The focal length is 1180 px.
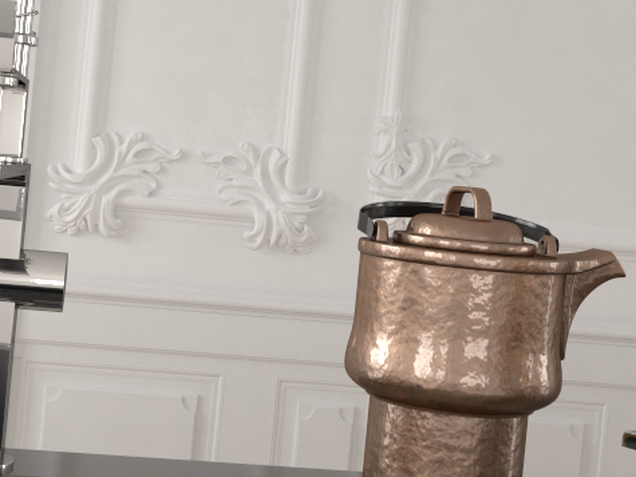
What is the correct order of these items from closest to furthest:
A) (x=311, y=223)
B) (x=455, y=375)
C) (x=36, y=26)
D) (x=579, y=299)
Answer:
(x=455, y=375)
(x=579, y=299)
(x=36, y=26)
(x=311, y=223)

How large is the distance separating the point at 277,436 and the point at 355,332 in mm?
2580

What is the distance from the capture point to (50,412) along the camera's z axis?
3.35 m

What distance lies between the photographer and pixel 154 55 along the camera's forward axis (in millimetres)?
3355

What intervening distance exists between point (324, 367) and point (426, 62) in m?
0.94

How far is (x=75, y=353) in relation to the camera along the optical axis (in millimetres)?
3365

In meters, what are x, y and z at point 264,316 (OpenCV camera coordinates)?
(-0.16, 0.23, 3.44)

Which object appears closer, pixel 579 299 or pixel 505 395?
pixel 505 395

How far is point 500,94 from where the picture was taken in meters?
3.53

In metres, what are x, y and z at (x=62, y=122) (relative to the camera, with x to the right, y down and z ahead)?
(-0.73, -0.33, 3.33)

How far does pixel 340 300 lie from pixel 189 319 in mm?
444

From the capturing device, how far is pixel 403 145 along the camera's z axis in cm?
349

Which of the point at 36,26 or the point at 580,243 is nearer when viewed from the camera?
the point at 36,26

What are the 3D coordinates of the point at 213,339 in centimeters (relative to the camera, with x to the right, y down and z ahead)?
(-30, 29, 341)

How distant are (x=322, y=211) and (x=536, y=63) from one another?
0.78 m

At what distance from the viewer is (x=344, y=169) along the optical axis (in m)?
3.47

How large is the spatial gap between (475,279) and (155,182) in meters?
2.55

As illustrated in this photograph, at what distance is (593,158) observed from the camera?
141 inches

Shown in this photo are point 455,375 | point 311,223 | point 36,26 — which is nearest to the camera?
point 455,375

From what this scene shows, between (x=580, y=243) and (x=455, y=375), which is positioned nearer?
(x=455, y=375)

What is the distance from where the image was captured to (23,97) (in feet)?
3.29

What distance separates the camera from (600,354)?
3610 millimetres

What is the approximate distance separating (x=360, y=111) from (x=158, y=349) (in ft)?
2.96
